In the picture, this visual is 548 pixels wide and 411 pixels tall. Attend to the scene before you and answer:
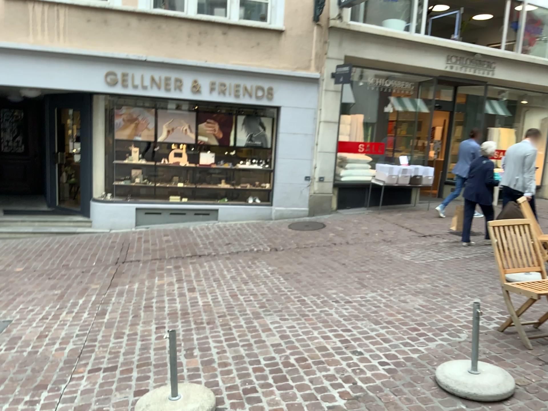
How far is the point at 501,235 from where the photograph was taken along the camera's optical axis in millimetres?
3889

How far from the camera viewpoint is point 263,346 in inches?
139

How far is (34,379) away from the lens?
3.19 m

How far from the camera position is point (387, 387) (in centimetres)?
286

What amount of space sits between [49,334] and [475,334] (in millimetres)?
3457

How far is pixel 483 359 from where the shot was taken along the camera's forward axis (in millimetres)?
3158

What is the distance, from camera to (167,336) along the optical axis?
383cm

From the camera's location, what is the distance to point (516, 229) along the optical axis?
387 cm

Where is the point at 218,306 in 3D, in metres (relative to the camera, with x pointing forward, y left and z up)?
(4.55, 0.51, -1.00)

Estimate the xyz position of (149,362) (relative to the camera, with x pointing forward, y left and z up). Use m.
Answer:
(3.36, 0.88, -1.15)

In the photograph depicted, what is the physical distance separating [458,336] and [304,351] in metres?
1.24

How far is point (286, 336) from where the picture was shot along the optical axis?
12.2ft

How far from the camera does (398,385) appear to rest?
2.88m

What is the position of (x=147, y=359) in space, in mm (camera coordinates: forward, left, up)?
(3396, 904, -1142)
